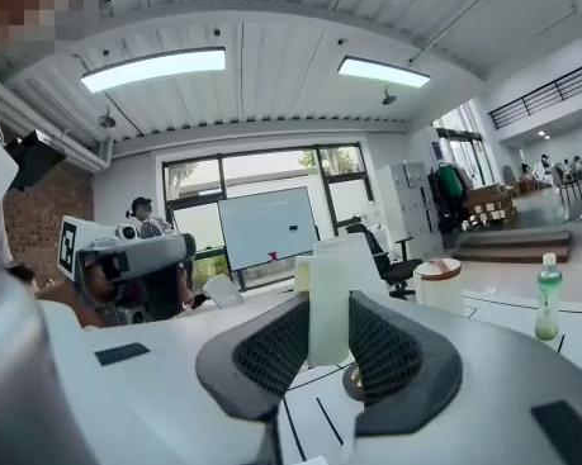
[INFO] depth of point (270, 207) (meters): 2.50
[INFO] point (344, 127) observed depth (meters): 2.90
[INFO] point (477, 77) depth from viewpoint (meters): 1.31
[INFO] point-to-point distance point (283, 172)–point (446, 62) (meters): 2.88
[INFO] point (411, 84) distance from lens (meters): 1.48
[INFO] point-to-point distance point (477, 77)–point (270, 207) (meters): 3.55
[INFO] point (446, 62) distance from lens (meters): 1.18
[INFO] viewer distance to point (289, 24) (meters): 0.94
